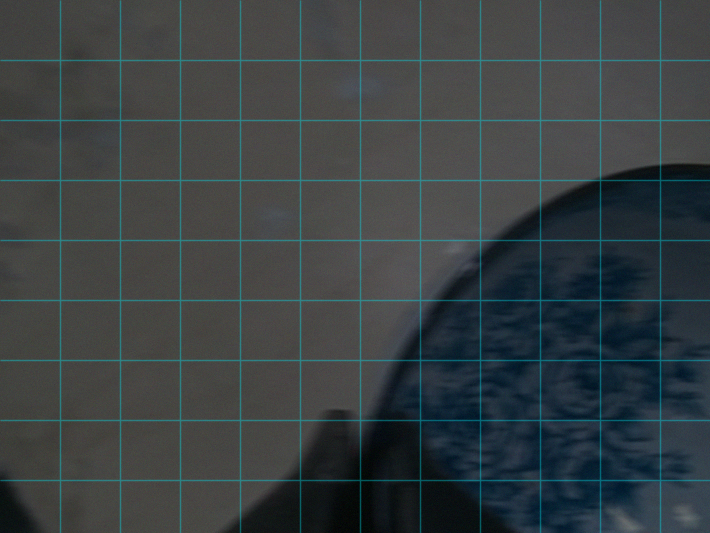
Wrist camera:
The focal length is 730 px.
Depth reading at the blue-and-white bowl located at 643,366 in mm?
156
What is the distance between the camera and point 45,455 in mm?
343
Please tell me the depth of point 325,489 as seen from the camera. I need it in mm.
97
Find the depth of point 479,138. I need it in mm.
302
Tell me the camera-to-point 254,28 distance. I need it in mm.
358
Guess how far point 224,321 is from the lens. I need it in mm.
324
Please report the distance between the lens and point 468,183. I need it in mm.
298
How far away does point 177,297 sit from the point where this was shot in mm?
336
